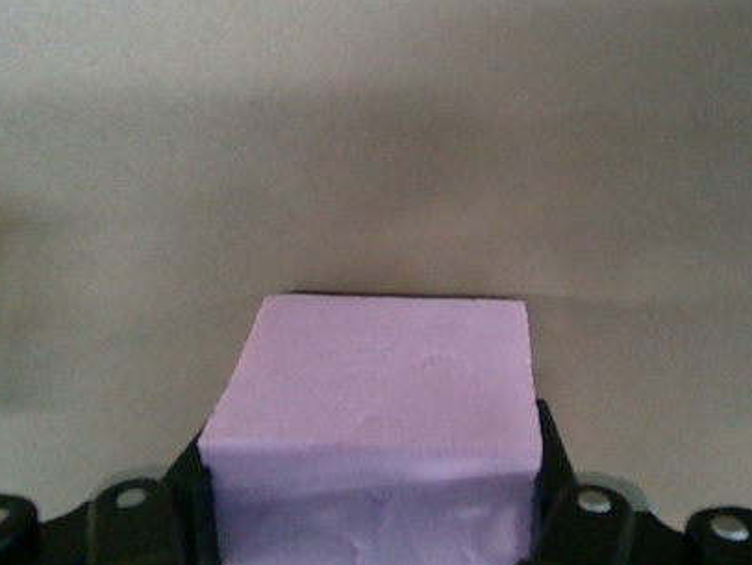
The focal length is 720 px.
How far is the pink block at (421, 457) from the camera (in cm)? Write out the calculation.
True span ≈ 5.8 cm
Edges: (204, 457), (539, 457)
Span in the image = 539 - 204 = 335 px
Depth = focal length × true span / span in the image = 720 × 5.8 / 335 = 12.5 cm
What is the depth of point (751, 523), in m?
0.105
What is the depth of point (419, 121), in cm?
16.0
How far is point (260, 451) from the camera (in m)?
0.120
